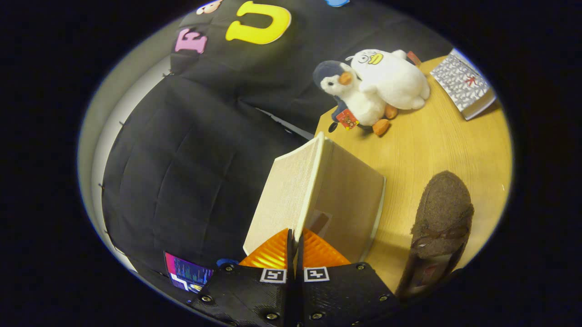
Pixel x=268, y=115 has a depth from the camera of 936mm.
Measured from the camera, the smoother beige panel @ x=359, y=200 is 199mm away.
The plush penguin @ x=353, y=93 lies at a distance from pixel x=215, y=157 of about 807mm.
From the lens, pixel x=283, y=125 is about 986mm away.
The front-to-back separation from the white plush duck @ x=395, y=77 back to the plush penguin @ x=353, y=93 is 89mm.
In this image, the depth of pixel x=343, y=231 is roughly 176mm.
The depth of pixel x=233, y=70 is 603mm.
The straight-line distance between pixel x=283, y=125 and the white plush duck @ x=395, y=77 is 863mm.
